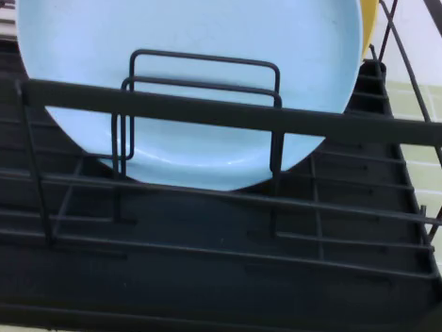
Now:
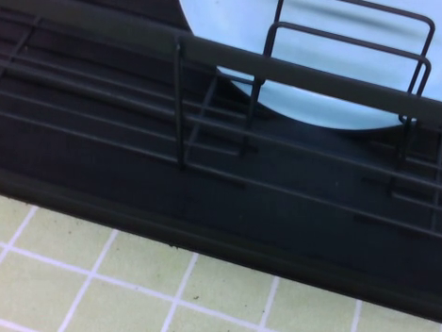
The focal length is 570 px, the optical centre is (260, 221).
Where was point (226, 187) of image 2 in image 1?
[105, 259]
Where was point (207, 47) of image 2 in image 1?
[49, 89]
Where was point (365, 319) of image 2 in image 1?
out of view
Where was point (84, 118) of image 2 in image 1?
out of view
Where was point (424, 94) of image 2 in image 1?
[287, 141]
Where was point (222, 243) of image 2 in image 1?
[106, 314]
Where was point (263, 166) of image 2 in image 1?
[143, 234]
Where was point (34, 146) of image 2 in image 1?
out of view
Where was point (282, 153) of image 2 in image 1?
[161, 220]
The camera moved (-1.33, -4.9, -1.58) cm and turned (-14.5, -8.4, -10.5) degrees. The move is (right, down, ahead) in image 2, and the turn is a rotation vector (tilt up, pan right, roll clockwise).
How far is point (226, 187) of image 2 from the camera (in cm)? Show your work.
Same point in image 1: (105, 259)
Lens distortion: small
With the camera's turn undone = (105, 259) rotated by (14.5, 8.4, 10.5) degrees = (199, 94)
Parallax in y = 94 - 187 = -93 px
Pixels from centre = 94 - 221 = -127 px
Depth = (focal length · move down - pixels from centre · move ahead) / parallax = (570 · (-4.9) - (-127) · (-1.58)) / (-93) = (-2793 - 200.66) / (-93) = -2993.66 / (-93) = 32.2 cm
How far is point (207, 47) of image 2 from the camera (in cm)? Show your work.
Same point in image 1: (49, 89)
Lens distortion: small
With the camera's turn undone = (49, 89) rotated by (14.5, 8.4, 10.5) degrees = (166, -99)
Parallax in y = -99 - 47 = -146 px
Pixels from centre = -99 - 221 = -320 px
Depth = (focal length · move down - pixels from centre · move ahead) / parallax = (570 · (-4.9) - (-320) · (-1.58)) / (-146) = (-2793 - 505.6) / (-146) = -3298.6 / (-146) = 22.6 cm
